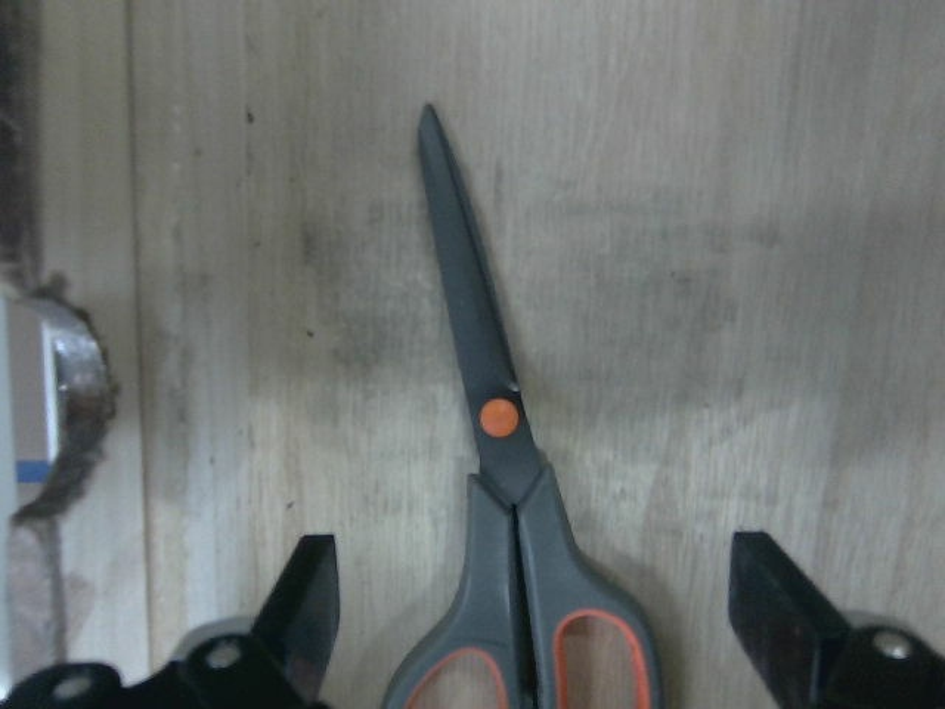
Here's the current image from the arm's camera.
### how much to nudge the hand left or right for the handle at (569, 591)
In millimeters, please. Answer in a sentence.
Measured left/right from the fingertips, the handle at (569, 591) sits 11 mm to the right.

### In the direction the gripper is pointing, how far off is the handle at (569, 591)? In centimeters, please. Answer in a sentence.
Depth-wise, along the approach, the handle at (569, 591) lies in front of the fingers by 1.3 cm.

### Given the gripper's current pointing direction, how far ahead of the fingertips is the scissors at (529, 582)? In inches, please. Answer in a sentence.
The forward offset of the scissors at (529, 582) from the gripper's fingertips along the gripper's axis is 0.5 in.

